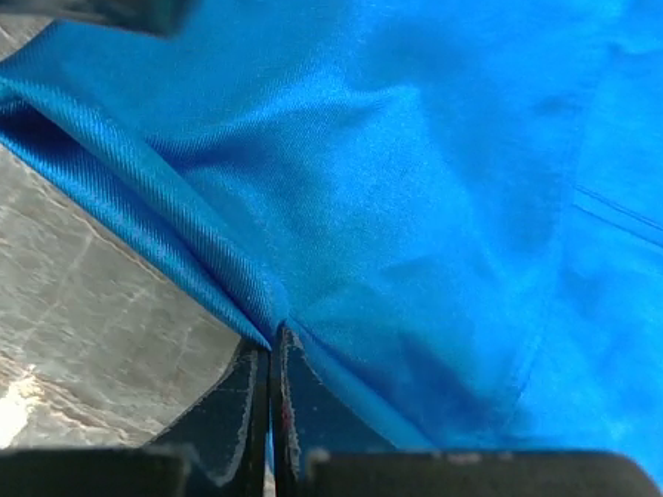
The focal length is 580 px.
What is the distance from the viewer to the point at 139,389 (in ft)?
0.476

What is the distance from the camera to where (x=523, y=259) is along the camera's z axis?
175mm

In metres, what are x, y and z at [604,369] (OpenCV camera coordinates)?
(0.089, 0.040, 0.196)

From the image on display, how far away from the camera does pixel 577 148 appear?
0.590ft

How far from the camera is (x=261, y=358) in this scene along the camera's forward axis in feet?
0.391

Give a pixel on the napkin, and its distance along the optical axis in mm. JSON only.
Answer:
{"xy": [429, 129], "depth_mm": 158}

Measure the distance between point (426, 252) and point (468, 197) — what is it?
0.064ft

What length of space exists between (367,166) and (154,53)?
59 mm

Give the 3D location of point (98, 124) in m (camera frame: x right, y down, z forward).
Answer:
(-0.051, -0.027, 0.124)

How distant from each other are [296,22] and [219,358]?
8.7 centimetres

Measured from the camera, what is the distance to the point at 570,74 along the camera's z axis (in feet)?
0.571

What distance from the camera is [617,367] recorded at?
19.8 centimetres

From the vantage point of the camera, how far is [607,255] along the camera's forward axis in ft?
0.628

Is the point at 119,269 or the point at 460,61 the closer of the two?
the point at 119,269

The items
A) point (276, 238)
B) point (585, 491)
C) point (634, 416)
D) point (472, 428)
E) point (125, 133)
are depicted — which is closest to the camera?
point (585, 491)

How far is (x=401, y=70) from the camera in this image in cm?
15.2

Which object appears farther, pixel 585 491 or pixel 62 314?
pixel 62 314

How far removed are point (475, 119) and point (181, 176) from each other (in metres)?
0.082
